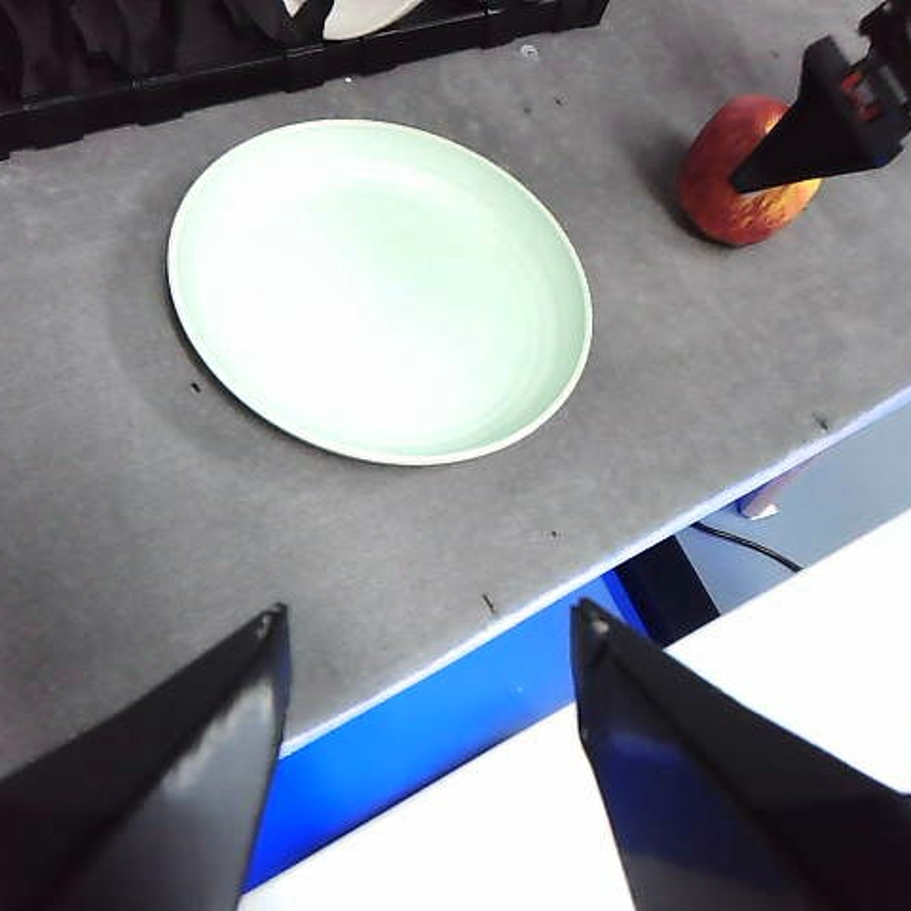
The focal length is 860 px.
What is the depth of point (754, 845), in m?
0.07
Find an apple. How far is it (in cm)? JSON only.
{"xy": [741, 219], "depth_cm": 47.1}
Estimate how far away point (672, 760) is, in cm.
9.2
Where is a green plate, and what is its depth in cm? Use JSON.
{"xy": [376, 289], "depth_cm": 42.1}
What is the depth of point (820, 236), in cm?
52.4
